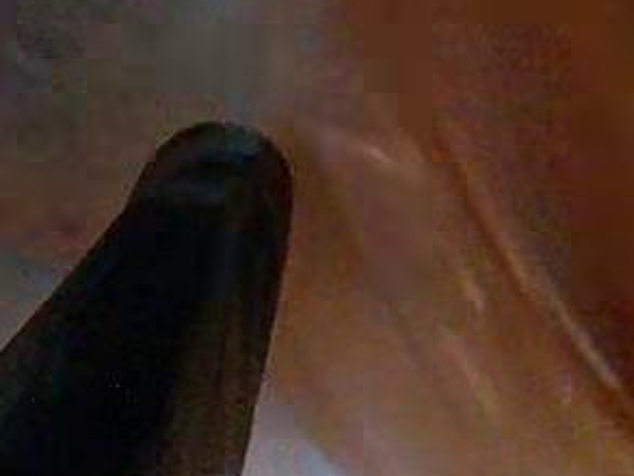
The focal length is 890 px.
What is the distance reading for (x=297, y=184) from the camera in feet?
0.341

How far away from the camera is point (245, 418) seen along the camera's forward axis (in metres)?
0.089

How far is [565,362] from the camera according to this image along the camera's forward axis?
0.306ft

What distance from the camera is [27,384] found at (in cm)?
6.6

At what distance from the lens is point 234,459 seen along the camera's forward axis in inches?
3.36

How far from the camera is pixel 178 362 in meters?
0.067

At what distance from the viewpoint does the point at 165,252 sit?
0.248ft
